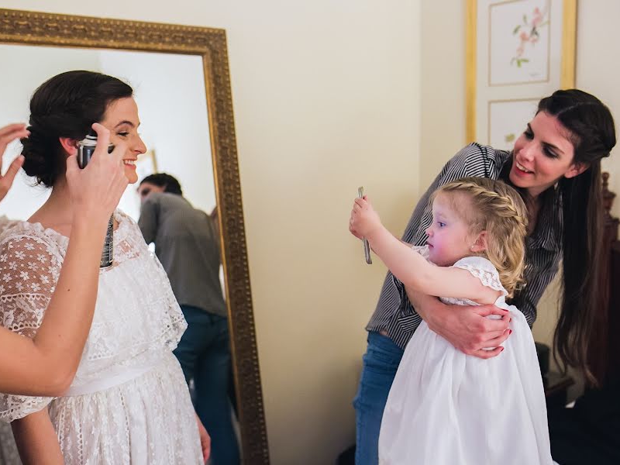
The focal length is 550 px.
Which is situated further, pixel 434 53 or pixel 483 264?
pixel 434 53

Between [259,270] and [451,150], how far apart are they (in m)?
1.02

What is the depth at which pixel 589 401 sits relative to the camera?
6.30ft

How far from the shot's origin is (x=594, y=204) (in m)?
1.47

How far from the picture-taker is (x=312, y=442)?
2.23 meters

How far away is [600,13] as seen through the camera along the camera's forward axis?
1.91 m

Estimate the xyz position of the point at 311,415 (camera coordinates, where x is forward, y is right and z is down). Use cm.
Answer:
(221, 1, 74)

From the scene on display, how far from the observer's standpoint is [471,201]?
4.10 feet

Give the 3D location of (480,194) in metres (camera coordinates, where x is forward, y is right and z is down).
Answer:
(1.24, 0.38, -0.09)

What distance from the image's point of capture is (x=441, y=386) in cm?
120

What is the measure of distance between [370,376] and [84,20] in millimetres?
1232

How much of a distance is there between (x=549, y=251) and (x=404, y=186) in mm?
968

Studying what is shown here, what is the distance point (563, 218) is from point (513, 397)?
1.85ft

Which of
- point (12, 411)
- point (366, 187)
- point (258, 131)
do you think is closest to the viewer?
point (12, 411)

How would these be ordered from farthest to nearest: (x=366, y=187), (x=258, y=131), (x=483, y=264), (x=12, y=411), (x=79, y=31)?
(x=366, y=187) → (x=258, y=131) → (x=79, y=31) → (x=483, y=264) → (x=12, y=411)

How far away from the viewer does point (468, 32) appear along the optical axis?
226 centimetres

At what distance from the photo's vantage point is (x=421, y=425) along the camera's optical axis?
118 centimetres

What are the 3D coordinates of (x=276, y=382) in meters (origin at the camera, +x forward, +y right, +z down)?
(2.08, -0.13, 0.57)

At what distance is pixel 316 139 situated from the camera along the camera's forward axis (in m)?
2.06

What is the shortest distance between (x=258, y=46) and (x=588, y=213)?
1.16m

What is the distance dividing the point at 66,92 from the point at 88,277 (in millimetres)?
518

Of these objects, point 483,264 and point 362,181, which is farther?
point 362,181
